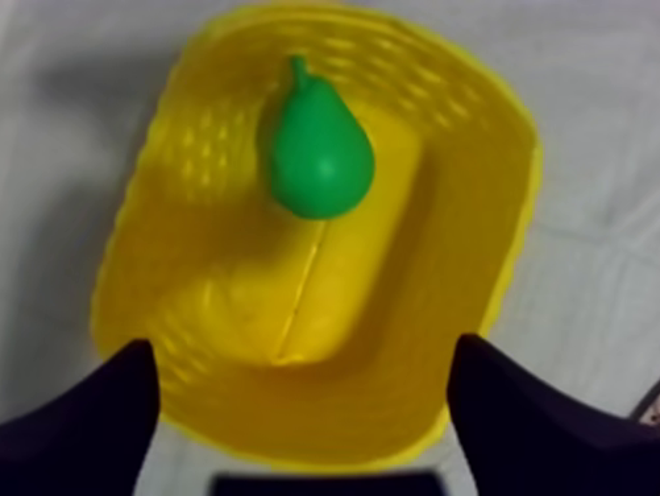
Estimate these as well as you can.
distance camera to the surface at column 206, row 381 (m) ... 0.296
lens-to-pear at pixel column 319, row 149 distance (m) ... 0.263
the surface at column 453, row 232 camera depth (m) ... 0.301
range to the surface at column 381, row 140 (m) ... 0.347
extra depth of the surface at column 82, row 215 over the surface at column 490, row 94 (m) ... 0.100
